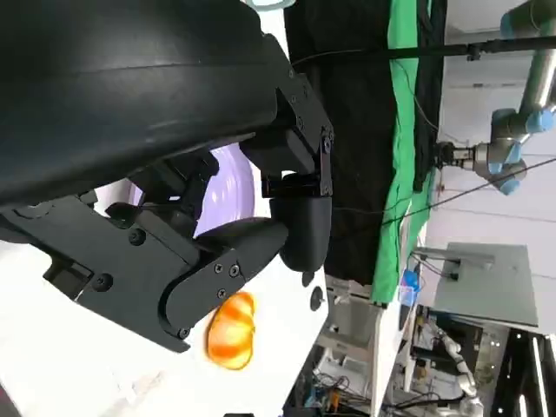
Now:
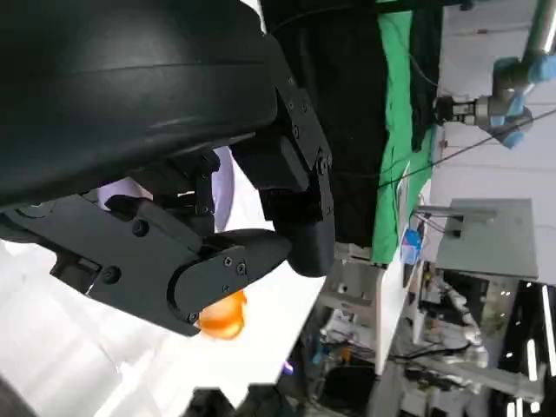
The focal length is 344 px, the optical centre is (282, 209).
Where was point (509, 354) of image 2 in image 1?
[500, 410]
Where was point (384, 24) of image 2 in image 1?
[395, 68]
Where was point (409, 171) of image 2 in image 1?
[411, 211]
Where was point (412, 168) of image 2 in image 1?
[413, 208]
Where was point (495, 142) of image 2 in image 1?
[492, 188]
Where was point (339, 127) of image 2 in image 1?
[346, 163]
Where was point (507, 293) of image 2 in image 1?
[497, 344]
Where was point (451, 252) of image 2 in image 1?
[449, 294]
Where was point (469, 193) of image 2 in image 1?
[464, 238]
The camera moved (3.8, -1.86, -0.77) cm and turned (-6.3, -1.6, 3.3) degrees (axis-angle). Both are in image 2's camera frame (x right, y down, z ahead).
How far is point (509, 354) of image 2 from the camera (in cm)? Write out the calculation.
In image 1: (500, 410)
Lens distortion: small
Corrected for the turn = (500, 410) rotated by (6.3, 1.6, -3.3) degrees = (511, 353)
Disparity in x = 511 - 509 = 2 px, too small to triangulate
Estimated depth ~ 471.1 cm
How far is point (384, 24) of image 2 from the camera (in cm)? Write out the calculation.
In image 1: (395, 68)
Lens distortion: small
Corrected for the turn = (395, 68) rotated by (6.3, 1.6, -3.3) degrees = (402, 13)
Disparity in x = 402 - 384 = 18 px
Pixels from centre = 402 - 282 = 120 px
Depth = (focal length * move right - pixels from centre * move ahead) / disparity = (344 * 3.8 - 120 * (-0.77)) / 18 = (1307.2 - (-92.4)) / 18 = 1399.6 / 18 = 77.8 cm
